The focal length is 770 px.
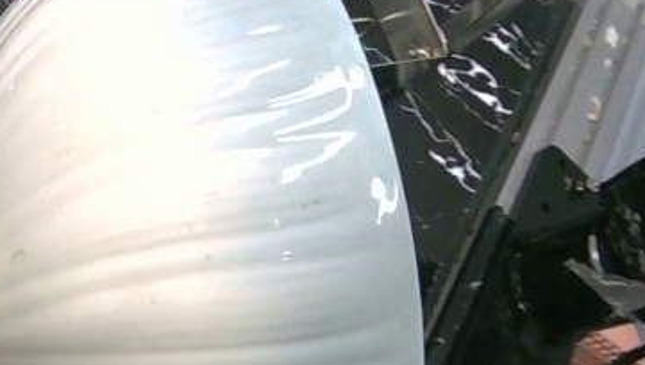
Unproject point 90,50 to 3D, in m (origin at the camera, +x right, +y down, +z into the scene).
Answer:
(-0.031, -0.017, 0.101)

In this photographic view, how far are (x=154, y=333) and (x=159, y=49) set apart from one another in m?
0.04

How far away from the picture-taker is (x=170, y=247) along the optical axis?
9.3 cm

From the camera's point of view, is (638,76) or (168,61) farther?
(638,76)

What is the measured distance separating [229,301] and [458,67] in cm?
44.5

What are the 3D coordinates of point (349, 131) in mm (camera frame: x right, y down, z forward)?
(3, -6, 97)

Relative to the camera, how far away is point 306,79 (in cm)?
9.8

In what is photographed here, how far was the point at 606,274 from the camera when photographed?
392 mm

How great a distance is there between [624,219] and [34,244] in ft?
1.13

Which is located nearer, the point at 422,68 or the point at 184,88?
the point at 184,88

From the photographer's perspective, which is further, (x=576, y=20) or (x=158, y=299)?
(x=576, y=20)

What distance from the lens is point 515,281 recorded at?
457 millimetres

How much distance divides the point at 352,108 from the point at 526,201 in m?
0.42

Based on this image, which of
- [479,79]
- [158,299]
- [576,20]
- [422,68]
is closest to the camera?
[158,299]

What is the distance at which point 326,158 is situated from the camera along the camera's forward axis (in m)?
0.10

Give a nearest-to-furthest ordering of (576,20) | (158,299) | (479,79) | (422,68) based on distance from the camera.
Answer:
(158,299) → (422,68) → (479,79) → (576,20)

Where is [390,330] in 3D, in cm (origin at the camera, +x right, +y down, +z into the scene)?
(0.8, 1.9, 9.9)

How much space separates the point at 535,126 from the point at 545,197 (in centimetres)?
5.7

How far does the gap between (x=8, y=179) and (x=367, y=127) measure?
0.158 feet

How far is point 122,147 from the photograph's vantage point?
96 millimetres

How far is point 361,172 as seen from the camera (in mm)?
97

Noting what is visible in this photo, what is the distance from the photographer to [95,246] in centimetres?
9.4

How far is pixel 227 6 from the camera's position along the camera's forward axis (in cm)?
10.2
